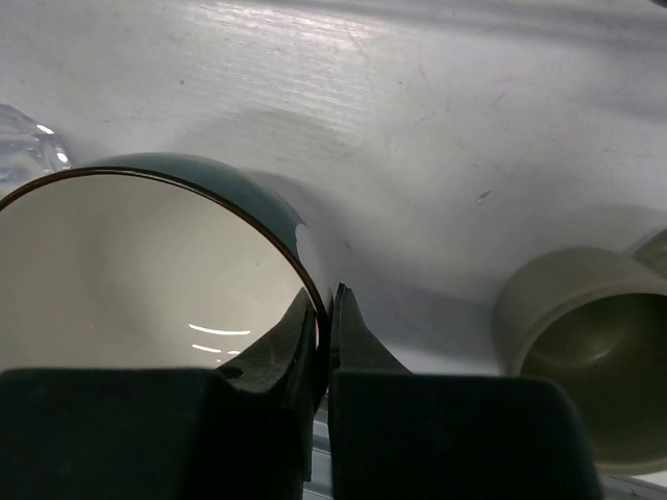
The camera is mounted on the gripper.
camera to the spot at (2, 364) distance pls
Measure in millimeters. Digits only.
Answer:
133
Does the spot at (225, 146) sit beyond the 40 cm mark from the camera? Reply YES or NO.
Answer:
NO
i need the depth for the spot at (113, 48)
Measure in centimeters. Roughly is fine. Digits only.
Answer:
17
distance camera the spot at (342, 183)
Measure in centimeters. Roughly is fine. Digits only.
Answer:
17
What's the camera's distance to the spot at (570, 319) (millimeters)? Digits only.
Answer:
161
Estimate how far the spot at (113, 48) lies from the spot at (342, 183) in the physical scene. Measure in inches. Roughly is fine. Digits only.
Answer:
4
